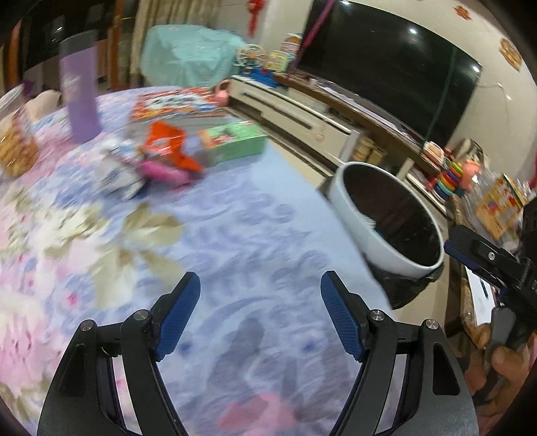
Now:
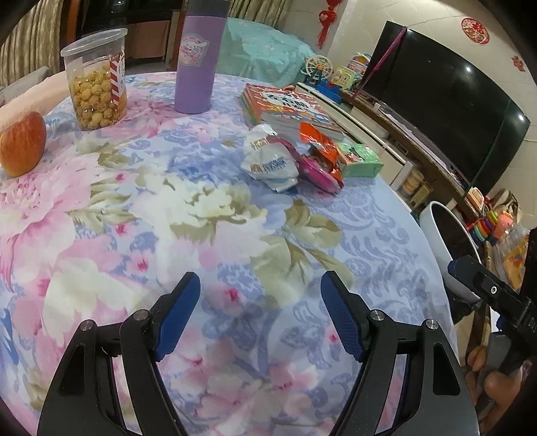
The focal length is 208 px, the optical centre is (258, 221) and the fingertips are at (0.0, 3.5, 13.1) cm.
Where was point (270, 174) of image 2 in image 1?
[113, 186]
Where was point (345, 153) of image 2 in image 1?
[214, 137]
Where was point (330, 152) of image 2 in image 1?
[176, 143]
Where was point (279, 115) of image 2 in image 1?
[148, 121]
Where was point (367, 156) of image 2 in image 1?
[244, 133]
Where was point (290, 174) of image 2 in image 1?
[130, 180]
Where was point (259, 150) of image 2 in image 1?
[100, 166]
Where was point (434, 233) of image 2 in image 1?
[341, 201]
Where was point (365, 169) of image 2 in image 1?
[245, 147]
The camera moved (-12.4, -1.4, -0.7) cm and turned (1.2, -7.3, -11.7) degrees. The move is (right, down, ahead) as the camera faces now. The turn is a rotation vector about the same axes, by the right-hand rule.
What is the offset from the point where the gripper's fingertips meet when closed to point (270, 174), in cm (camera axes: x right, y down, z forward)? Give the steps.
Same point in image 1: (113, 186)
Lens distortion: too large to triangulate
Depth by eye ≈ 19.2 cm
Right of the camera = (x - centre x) × depth / focal length = (270 - 258) × 19.2 / 208 = 1.1 cm
Down from the camera = (y - centre y) × depth / focal length = (174 - 221) × 19.2 / 208 = -4.3 cm
From the fingertips = (right, down, depth) - fingertips = (1.1, -4.3, 19.2) - (0.0, 3.5, 13.1) = (1.1, -7.8, 6.1) cm
If I closed now, would that point be between the fingertips? no
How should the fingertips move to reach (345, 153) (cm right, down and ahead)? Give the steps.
Same point in image 1: (214, 137)
Lens distortion: too large to triangulate
Depth by eye ≈ 25.9 cm
Right of the camera ≈ 12.1 cm
Down from the camera ≈ -9.4 cm
From the fingertips = (right, down, depth) - fingertips = (12.1, -9.4, 25.9) - (0.0, 3.5, 13.1) = (12.1, -12.9, 12.8) cm
If I closed now, would that point be between the fingertips? no
